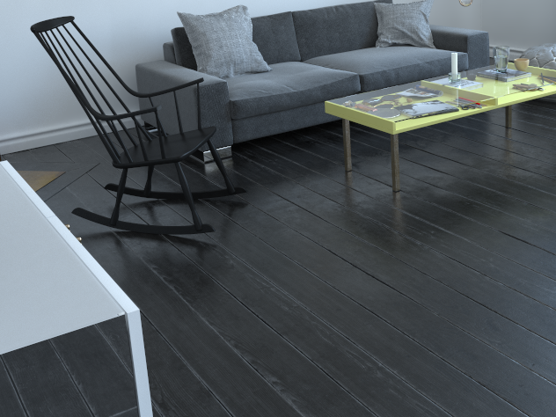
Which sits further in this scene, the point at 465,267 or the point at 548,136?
the point at 548,136

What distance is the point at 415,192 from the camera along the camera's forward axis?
3.98 m

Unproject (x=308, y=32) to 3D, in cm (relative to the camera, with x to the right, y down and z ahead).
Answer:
(23, -130, 564)

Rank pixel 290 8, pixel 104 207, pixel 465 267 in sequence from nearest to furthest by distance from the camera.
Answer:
pixel 465 267
pixel 104 207
pixel 290 8

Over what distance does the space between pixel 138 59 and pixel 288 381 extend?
349cm

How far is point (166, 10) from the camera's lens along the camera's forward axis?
5.46 m

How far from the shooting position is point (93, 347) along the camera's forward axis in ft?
4.80

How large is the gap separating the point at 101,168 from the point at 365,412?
284cm

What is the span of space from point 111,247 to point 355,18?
306 centimetres

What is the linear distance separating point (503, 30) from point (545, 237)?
13.0 feet

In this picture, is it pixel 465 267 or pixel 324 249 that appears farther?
pixel 324 249

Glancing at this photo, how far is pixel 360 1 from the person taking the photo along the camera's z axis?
6281 mm

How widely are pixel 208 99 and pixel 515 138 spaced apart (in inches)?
74.0

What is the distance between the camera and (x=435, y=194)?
3.93 meters

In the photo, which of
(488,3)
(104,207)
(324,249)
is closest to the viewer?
(324,249)

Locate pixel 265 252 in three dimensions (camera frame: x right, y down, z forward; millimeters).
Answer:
(-56, 186, 3446)

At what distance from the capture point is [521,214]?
3.63 metres

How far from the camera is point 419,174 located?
4.23 meters

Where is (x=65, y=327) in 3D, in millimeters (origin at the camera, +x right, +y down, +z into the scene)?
(-2270, 1257, 8504)

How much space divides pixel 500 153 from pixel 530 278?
156 centimetres

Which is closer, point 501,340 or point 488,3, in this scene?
point 501,340

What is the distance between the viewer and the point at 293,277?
3199 mm

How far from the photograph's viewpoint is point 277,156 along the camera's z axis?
4.71 meters
